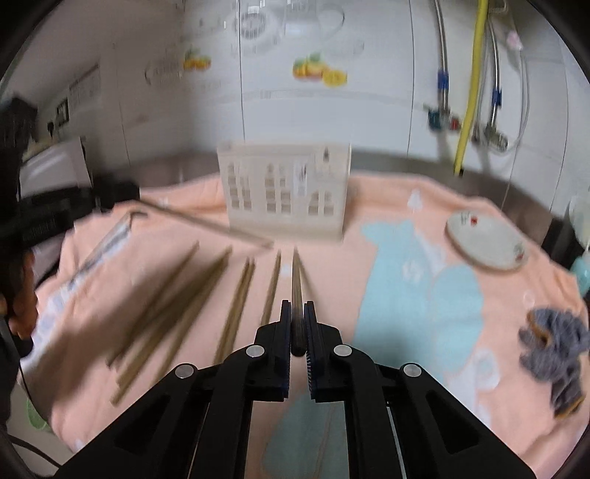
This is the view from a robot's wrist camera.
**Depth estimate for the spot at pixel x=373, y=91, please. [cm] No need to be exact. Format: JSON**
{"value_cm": 33}

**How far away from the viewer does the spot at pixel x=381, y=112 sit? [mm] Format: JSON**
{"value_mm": 350}

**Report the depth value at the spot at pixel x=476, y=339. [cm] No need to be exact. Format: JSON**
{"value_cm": 18}

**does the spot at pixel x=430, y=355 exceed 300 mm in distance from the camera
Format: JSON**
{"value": false}

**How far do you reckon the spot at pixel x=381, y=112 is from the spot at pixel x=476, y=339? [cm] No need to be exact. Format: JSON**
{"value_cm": 40}

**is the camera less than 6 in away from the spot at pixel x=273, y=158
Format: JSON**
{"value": false}

